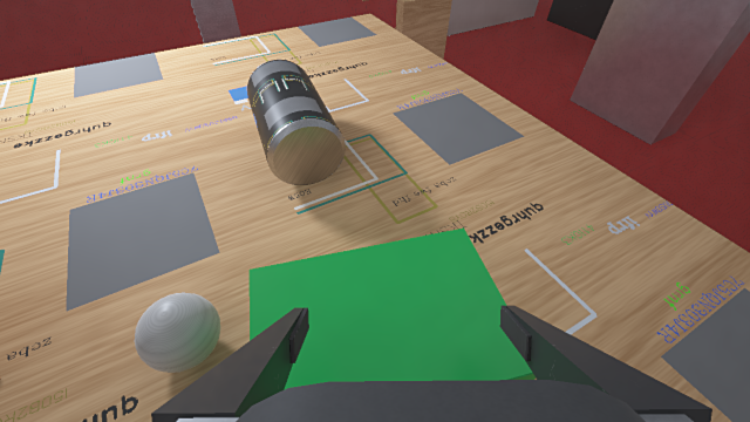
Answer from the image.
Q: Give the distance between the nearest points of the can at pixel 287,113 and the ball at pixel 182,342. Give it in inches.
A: approx. 4.6 in
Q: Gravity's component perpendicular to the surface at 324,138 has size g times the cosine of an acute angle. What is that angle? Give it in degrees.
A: approx. 90°
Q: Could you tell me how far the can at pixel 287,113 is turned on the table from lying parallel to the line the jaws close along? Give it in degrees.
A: approx. 68°
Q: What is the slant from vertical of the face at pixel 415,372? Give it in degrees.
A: approx. 90°
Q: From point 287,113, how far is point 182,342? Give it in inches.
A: approx. 7.0 in
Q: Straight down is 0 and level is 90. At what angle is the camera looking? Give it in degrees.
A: approx. 44°
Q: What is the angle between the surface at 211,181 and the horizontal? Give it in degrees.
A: approx. 0°
